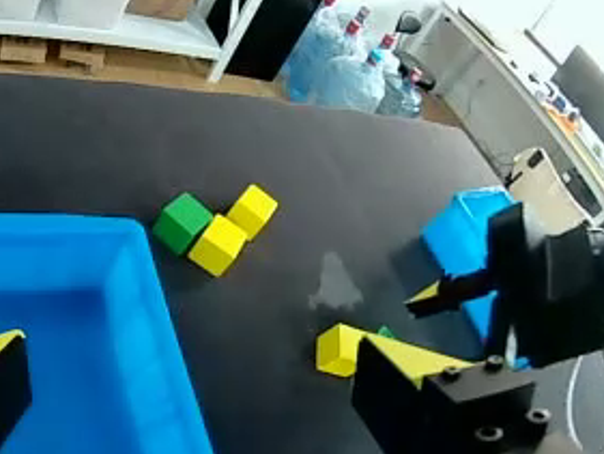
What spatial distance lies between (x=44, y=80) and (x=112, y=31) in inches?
49.78

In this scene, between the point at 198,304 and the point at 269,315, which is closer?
the point at 198,304

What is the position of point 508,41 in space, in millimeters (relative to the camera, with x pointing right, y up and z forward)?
(1652, 1309, 3005)

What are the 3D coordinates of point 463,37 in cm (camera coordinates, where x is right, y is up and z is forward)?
(130.6, 137.1, 311.4)

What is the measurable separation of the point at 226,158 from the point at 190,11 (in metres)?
1.498

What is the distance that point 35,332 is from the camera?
0.237 meters

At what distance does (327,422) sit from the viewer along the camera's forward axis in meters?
0.329

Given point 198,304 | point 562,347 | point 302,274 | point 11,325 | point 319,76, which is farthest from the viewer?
point 319,76

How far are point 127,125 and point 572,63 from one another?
311.8cm

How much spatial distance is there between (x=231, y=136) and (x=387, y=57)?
66.86 inches

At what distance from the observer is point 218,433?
0.905 ft

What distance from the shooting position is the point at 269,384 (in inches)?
12.63

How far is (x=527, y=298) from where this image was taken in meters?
0.253

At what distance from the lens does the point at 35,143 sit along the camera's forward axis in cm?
31.7

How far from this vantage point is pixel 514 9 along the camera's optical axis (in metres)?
3.146

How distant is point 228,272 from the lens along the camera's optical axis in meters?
0.360

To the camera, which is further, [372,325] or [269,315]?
[372,325]

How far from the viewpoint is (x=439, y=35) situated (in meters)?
3.243

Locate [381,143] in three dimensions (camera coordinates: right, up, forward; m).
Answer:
(0.120, 0.120, 0.658)

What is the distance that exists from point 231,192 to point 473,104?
3205 mm

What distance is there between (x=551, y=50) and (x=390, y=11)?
1525mm

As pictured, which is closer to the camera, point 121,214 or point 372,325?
point 121,214

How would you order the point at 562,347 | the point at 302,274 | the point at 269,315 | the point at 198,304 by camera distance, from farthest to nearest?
the point at 302,274, the point at 269,315, the point at 198,304, the point at 562,347
